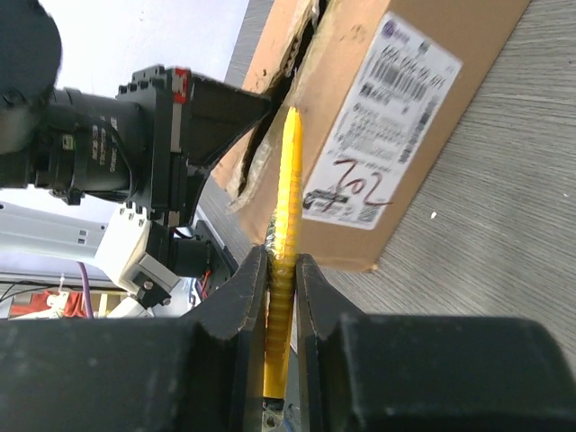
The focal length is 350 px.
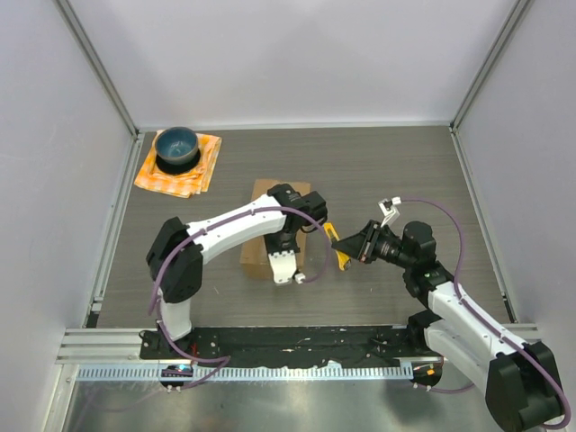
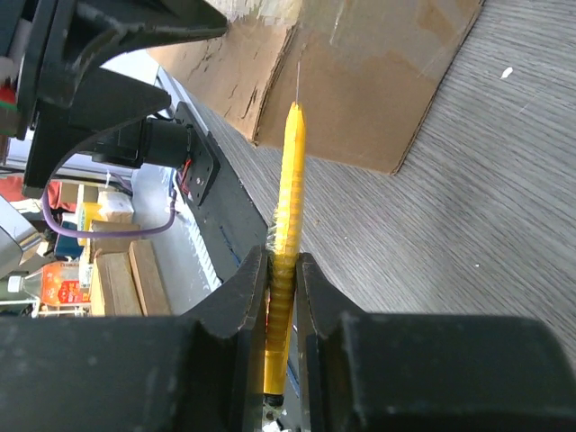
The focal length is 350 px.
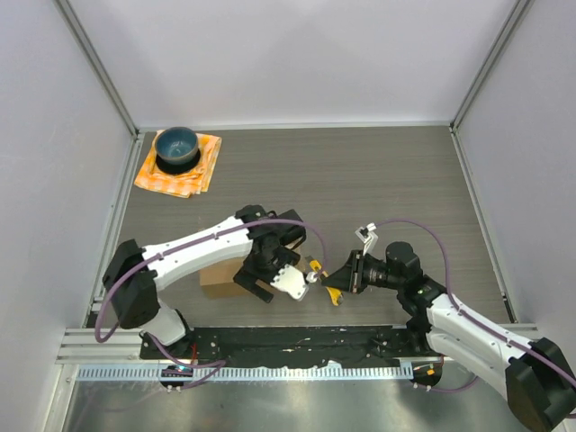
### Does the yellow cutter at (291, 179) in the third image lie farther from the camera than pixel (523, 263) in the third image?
nope

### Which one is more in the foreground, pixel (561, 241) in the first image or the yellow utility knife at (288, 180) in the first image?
the yellow utility knife at (288, 180) in the first image

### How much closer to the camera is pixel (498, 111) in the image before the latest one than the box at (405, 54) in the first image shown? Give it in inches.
1.1 inches

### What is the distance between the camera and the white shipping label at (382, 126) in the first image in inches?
8.7 inches

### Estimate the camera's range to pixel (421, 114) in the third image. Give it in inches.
8.0 inches

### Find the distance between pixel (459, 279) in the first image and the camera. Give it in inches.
9.1 inches

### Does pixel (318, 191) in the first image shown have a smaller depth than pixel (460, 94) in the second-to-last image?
nope

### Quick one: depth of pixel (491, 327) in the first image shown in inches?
1.3 inches

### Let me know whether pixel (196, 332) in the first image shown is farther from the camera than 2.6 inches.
nope

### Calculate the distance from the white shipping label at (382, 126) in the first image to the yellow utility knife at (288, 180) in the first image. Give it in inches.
4.5 inches

